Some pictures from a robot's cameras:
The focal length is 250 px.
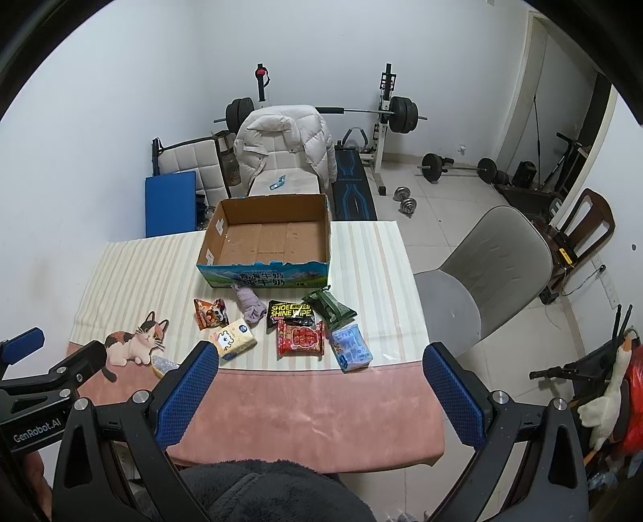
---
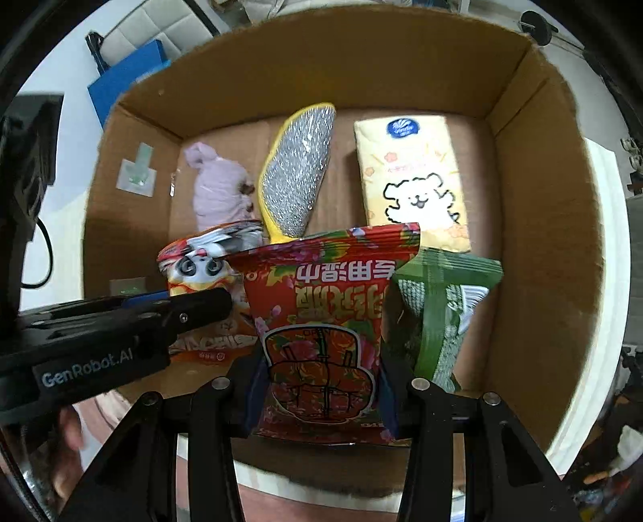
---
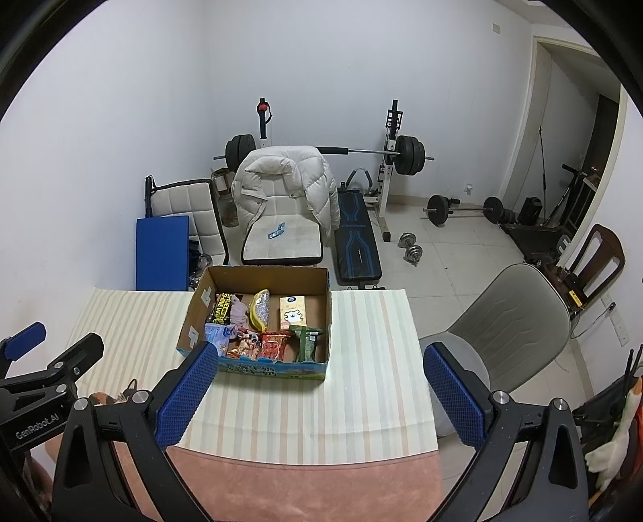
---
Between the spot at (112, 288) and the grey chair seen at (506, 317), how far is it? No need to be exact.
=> The segment joining the grey chair seen at (506, 317) and the spot at (112, 288) has a length of 1.56 m.
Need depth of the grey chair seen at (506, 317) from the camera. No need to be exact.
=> The estimated depth of the grey chair seen at (506, 317) from the camera is 0.69 m.
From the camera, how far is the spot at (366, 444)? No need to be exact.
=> The depth of the spot at (366, 444) is 0.42 m.
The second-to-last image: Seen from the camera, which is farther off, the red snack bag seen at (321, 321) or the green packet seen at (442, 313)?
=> Looking at the red snack bag seen at (321, 321) and the green packet seen at (442, 313), the one further back is the green packet.
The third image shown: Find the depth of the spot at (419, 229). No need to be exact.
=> The camera is separated from the spot at (419, 229) by 2.06 m.
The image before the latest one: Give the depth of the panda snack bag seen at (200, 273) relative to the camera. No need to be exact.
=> The distance between the lens and the panda snack bag seen at (200, 273) is 0.14 m.
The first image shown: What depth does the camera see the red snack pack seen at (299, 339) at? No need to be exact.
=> The depth of the red snack pack seen at (299, 339) is 0.55 m.
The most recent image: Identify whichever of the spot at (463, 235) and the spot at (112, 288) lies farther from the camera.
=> Given the spot at (463, 235) and the spot at (112, 288), the farther one from the lens is the spot at (463, 235).
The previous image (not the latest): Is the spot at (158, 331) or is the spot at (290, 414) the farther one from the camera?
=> Of the two, the spot at (158, 331) and the spot at (290, 414), the farther is the spot at (290, 414).
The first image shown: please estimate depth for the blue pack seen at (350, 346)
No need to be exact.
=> The distance from the camera to the blue pack seen at (350, 346) is 0.52 m.
